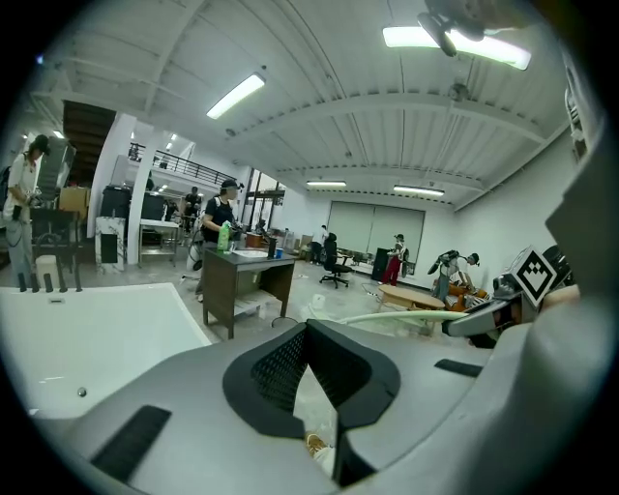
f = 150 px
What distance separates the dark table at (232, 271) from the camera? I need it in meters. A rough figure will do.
About 0.9 meters.
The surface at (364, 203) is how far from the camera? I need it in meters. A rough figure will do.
About 5.0 meters.
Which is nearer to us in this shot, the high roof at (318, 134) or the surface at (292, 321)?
The surface at (292, 321).
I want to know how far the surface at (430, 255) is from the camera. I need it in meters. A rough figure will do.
About 4.0 meters.
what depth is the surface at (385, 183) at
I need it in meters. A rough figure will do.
About 3.7 meters.
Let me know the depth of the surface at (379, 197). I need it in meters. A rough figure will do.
About 4.7 meters.
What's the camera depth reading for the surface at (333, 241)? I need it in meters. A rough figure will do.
About 3.4 meters.
